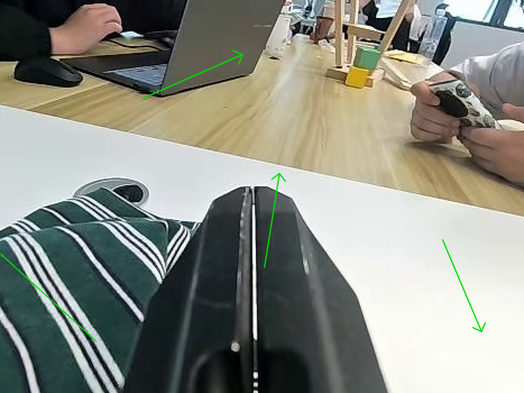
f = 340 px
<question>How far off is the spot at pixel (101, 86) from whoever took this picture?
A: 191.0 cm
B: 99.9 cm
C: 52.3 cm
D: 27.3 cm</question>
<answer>C</answer>
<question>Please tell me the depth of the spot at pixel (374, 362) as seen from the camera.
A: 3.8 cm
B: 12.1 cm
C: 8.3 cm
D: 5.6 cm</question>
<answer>D</answer>
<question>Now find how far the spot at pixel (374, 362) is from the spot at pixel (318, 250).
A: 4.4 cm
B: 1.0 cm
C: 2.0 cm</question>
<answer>C</answer>
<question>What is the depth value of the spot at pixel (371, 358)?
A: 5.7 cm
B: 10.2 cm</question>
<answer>A</answer>
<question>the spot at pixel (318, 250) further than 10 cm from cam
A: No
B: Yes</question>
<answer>A</answer>
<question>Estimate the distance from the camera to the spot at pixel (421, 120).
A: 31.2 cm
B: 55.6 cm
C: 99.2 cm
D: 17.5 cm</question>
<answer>B</answer>
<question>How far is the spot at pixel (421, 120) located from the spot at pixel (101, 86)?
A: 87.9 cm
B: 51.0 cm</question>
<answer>B</answer>
